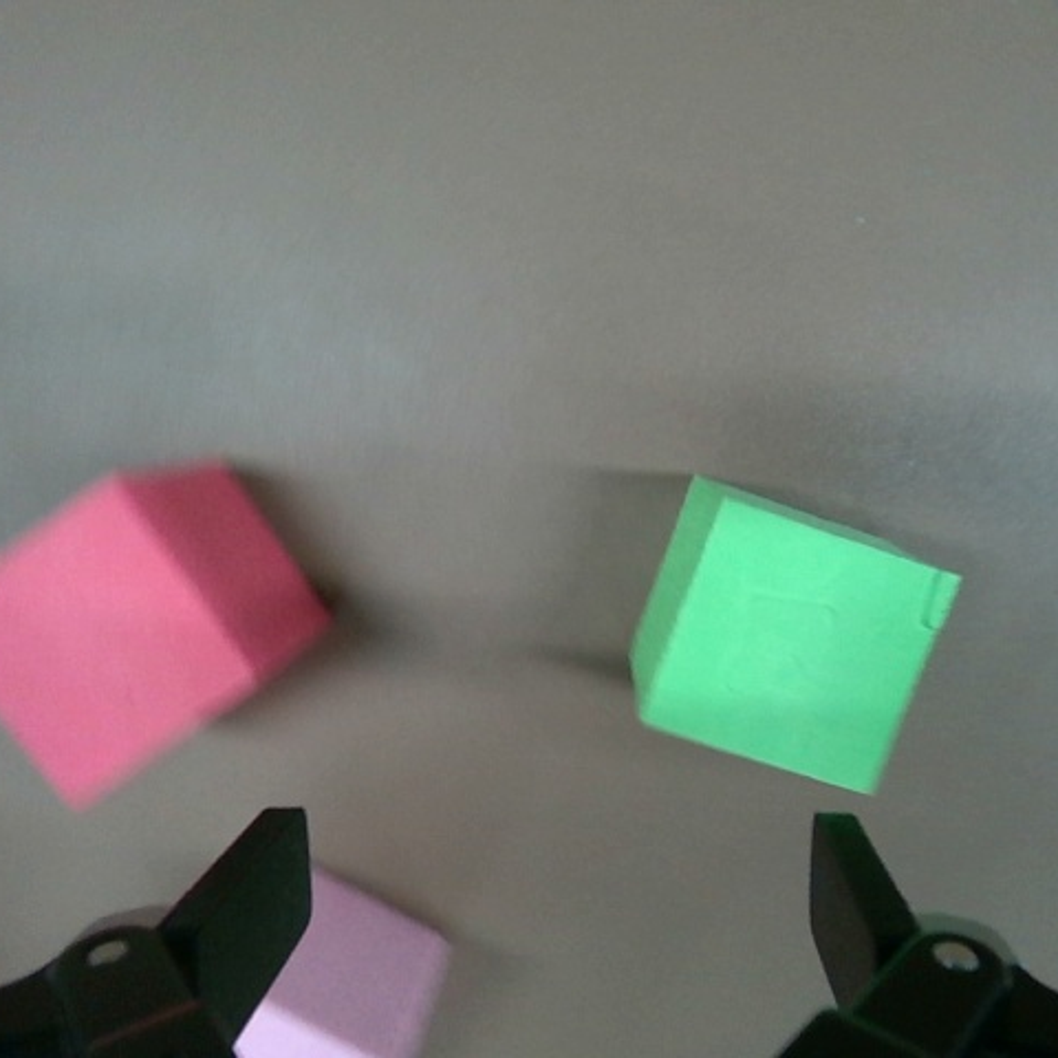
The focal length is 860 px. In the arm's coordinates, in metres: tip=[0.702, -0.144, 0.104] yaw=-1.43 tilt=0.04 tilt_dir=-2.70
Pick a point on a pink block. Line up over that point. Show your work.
Pink block: at (344, 979)
Going straight down, the gripper lands at: (576, 690)
Error right in the image: about -0.068 m
Error up in the image: about -0.074 m
Image right, in the arm's axes = (cos(yaw), sin(yaw)) = (cos(-1.43), sin(-1.43)) = (0.140, -0.990)
Image up, in the arm's axes = (-sin(yaw), cos(yaw)) = (0.990, 0.140)
Move = error right * image right + error up * image up = -0.068 * (0.140, -0.990) + (-0.074) * (0.990, 0.140) = (-0.083, 0.057) m
Goal = tip + move = (0.702, -0.144) + (-0.083, 0.057) = (0.619, -0.087) m
Length of the move = sqrt((-0.083)^2 + 0.057^2) = 0.101 m
Already lined up (within 0.02 m)? 0.101 >= 0.02, so no
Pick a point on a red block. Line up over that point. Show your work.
Red block: at (124, 624)
Going straight down, the gripper lands at: (576, 690)
Error right in the image: about -0.108 m
Error up in the image: about 0.037 m
Image right, in the arm's axes = (cos(yaw), sin(yaw)) = (cos(-1.43), sin(-1.43)) = (0.140, -0.990)
Image up, in the arm's axes = (-sin(yaw), cos(yaw)) = (0.990, 0.140)
Move = error right * image right + error up * image up = -0.108 * (0.140, -0.990) + 0.037 * (0.990, 0.140) = (0.022, 0.112) m
Goal = tip + move = (0.702, -0.144) + (0.022, 0.112) = (0.724, -0.032) m
Length of the move = sqrt(0.022^2 + 0.112^2) = 0.114 m
Already lined up (within 0.02 m)? 0.114 >= 0.02, so no
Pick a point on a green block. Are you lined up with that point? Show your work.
Green block: at (794, 635)
Going straight down, the gripper lands at: (576, 690)
Error right in the image: about 0.057 m
Error up in the image: about 0.031 m
Image right, in the arm's axes = (cos(yaw), sin(yaw)) = (cos(-1.43), sin(-1.43)) = (0.140, -0.990)
Image up, in the arm's axes = (-sin(yaw), cos(yaw)) = (0.990, 0.140)
Move = error right * image right + error up * image up = 0.057 * (0.140, -0.990) + 0.031 * (0.990, 0.140) = (0.039, -0.052) m
Goal = tip + move = (0.702, -0.144) + (0.039, -0.052) = (0.741, -0.196) m
Length of the move = sqrt(0.039^2 + (-0.052)^2) = 0.065 m
Lined up (within 0.02 m)? 0.065 >= 0.02, so no
